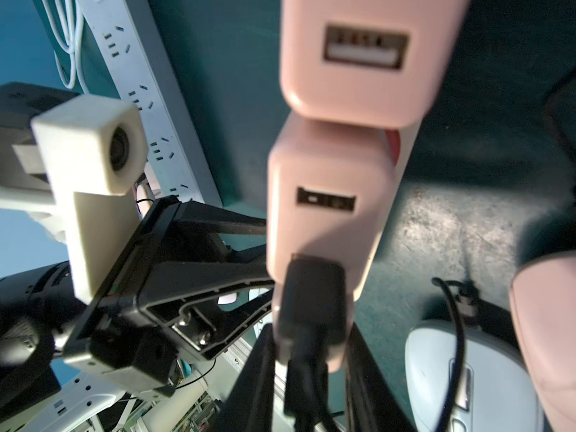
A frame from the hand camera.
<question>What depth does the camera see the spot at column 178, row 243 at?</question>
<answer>15.8 cm</answer>
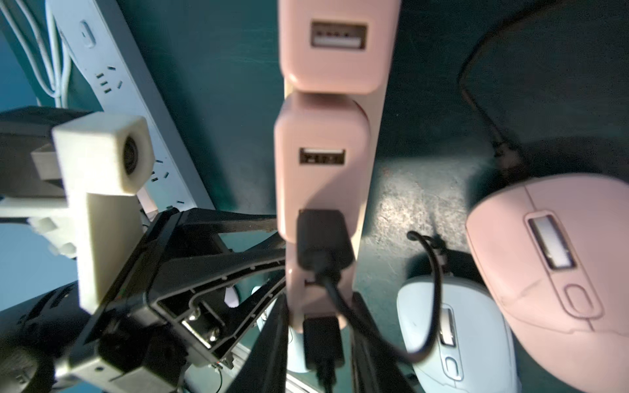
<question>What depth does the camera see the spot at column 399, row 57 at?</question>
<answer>11.1 cm</answer>
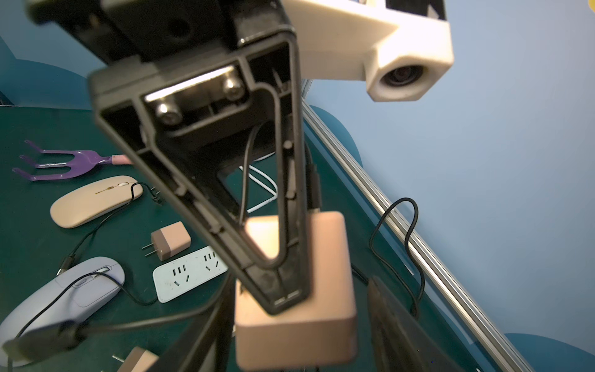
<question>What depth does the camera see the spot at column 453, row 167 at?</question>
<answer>43.2 cm</answer>
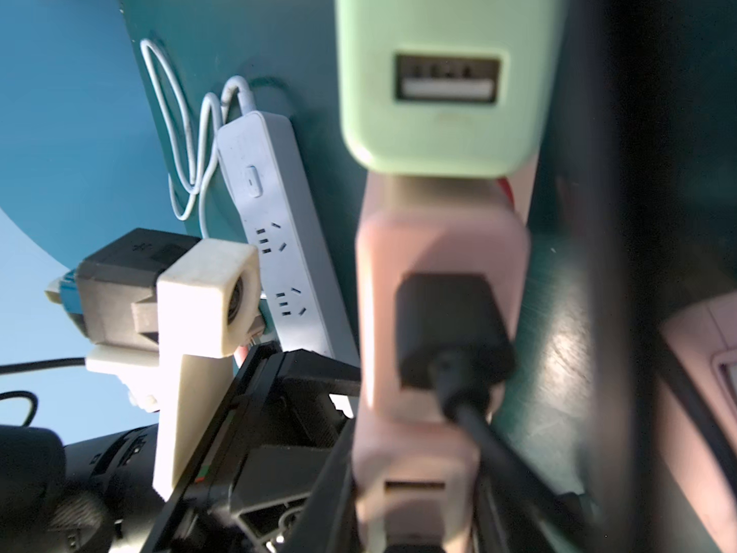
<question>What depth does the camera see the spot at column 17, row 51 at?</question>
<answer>49.1 cm</answer>
